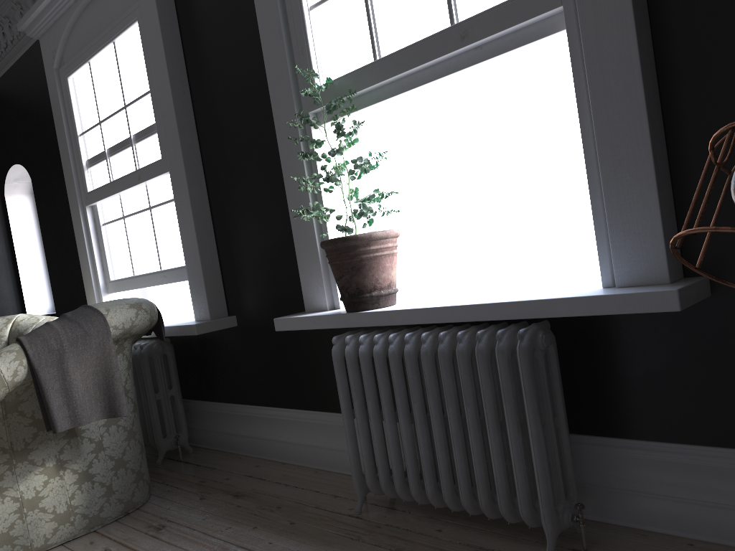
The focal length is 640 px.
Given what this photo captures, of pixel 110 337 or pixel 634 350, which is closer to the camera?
pixel 634 350

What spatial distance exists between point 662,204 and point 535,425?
85 cm

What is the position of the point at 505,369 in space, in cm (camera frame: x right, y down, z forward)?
(49, 29, 225)

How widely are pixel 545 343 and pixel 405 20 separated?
1481mm

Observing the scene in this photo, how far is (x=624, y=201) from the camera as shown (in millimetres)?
2119

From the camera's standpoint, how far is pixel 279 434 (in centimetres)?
387

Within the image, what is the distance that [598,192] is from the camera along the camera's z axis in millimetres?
2203

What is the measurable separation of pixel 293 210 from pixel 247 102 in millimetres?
1145

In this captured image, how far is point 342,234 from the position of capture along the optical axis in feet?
10.7

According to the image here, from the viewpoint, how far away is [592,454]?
2.46m

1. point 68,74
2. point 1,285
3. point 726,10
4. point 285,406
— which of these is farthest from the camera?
point 1,285

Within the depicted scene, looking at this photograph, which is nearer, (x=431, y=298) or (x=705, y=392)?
(x=705, y=392)

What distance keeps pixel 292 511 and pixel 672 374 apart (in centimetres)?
183

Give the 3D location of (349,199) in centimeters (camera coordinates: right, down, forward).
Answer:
(-8, -41, 295)

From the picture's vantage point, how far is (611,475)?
2.42 metres

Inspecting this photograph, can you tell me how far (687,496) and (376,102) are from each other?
2.03m

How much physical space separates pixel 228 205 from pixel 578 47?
238 cm

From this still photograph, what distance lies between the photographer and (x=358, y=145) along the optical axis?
11.5 feet

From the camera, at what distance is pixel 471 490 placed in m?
2.48

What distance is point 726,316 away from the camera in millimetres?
2082

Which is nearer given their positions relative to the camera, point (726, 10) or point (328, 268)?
point (726, 10)

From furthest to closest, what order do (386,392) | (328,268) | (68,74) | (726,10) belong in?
(68,74), (328,268), (386,392), (726,10)

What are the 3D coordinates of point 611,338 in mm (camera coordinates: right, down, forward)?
(906, 186, 2360)
